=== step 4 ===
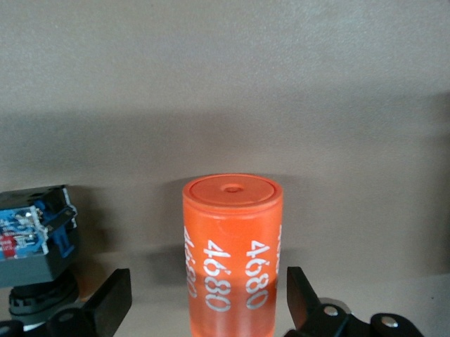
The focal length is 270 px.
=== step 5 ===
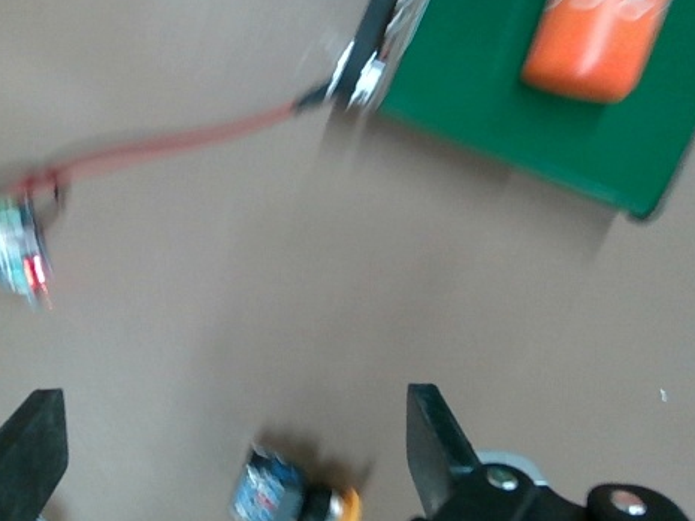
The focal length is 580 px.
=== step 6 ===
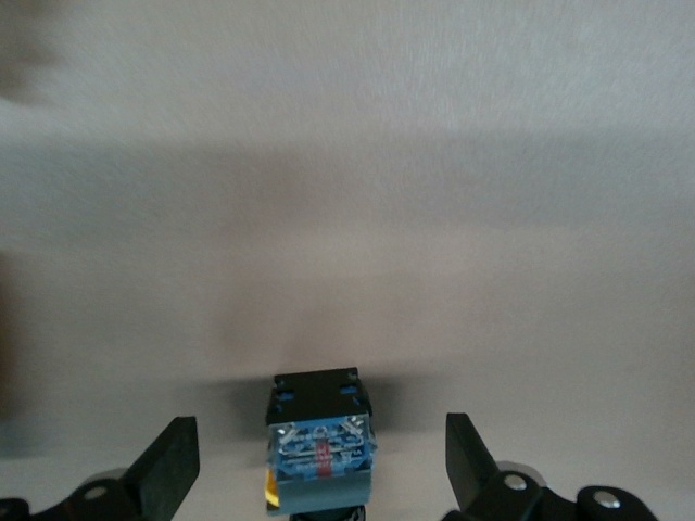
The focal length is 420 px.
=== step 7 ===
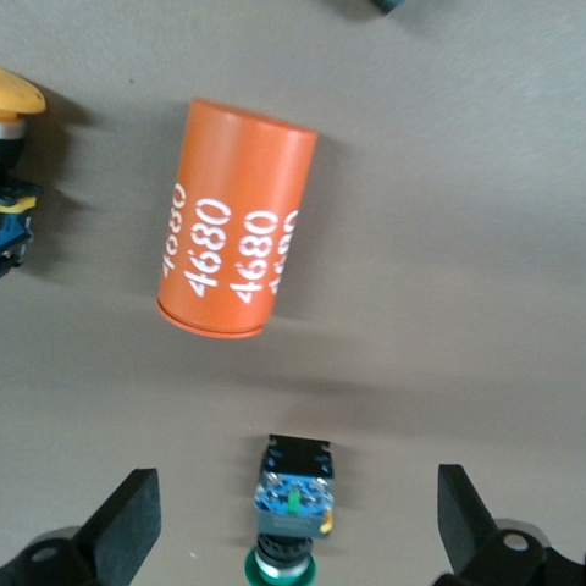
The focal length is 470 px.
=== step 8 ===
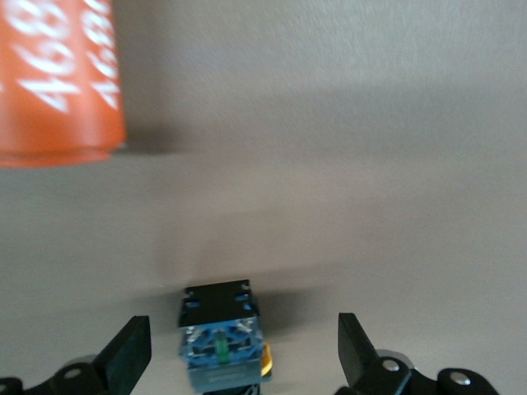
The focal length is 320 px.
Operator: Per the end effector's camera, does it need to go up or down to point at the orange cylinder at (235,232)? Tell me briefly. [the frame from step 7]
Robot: Up.
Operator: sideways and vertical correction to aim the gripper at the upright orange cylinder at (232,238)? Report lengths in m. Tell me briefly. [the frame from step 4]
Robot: Correction is 0.012 m to the right and 0.041 m up.
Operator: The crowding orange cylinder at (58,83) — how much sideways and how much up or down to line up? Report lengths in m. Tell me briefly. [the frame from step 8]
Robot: 0.046 m to the left and 0.101 m up.
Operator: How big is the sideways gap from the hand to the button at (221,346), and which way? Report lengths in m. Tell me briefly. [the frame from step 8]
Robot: That's 0.009 m to the left.
